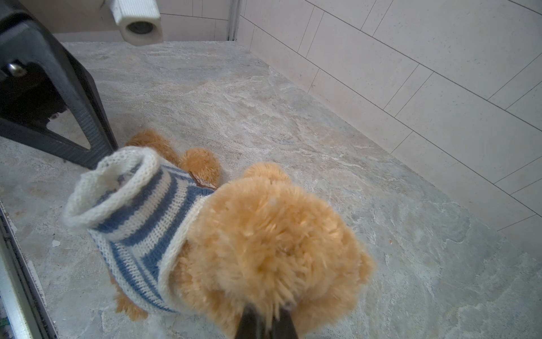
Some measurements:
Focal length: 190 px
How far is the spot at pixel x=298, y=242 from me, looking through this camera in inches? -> around 3.2 in
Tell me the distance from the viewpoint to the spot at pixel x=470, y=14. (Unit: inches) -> around 15.8 in
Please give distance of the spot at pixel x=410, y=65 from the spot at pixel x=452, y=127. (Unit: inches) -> around 7.1 in
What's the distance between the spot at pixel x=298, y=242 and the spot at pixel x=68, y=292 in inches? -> around 9.8 in
